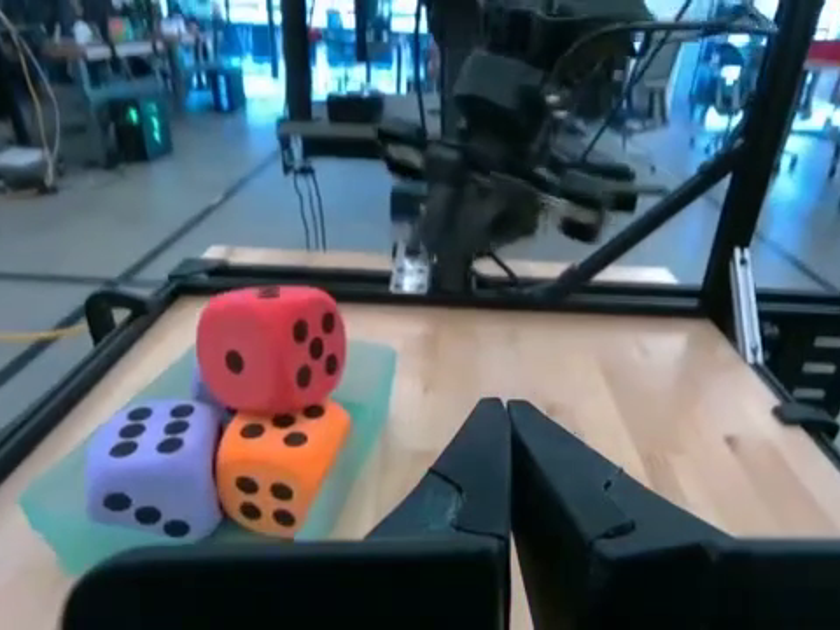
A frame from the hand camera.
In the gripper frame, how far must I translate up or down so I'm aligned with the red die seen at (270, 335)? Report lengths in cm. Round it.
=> The TCP, moving up or down in the end effector's frame to center on the red die seen at (270, 335), needs to go 8 centimetres down.
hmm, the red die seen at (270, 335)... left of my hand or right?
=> Left, as far as I can tell.
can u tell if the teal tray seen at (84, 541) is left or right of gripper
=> left
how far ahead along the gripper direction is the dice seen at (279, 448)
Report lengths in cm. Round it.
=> The dice seen at (279, 448): 23 centimetres.
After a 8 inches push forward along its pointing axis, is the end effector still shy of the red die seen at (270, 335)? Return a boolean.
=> true
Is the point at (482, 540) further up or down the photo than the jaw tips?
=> In the photo, the point at (482, 540) appears further down.
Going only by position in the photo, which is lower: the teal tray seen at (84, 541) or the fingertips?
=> In the photo, the teal tray seen at (84, 541) appears lower than the fingertips.
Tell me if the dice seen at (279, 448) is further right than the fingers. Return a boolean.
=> false
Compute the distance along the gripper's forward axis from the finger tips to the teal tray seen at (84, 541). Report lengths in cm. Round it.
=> The teal tray seen at (84, 541) is 18 centimetres ahead.
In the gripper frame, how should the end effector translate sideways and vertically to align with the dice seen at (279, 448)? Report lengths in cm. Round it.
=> The in-plane displacement from the gripper axis to the dice seen at (279, 448) amounts to 13 centimetres left and 15 centimetres down.
